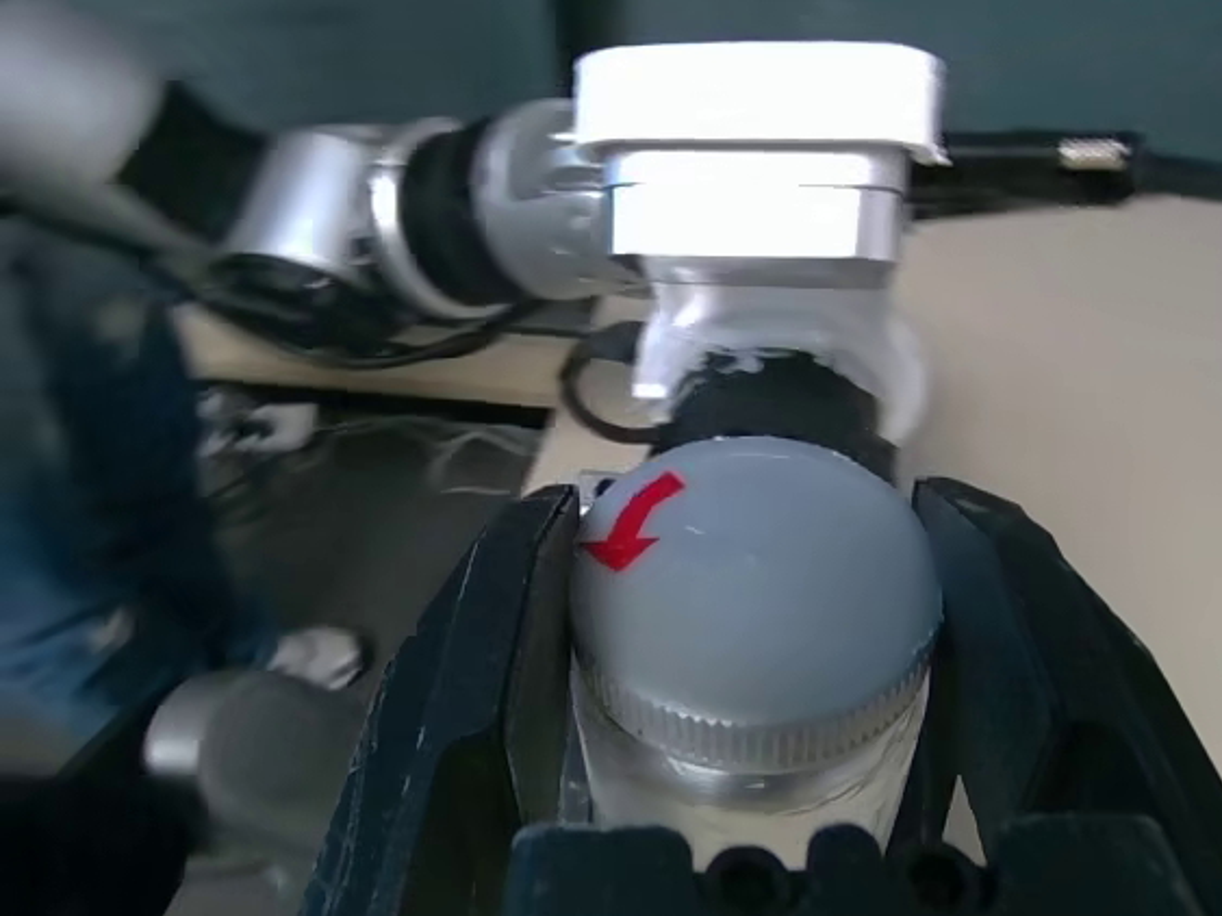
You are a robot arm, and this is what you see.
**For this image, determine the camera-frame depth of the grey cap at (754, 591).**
Approx. 114 millimeters.

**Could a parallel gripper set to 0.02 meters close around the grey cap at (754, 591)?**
No.

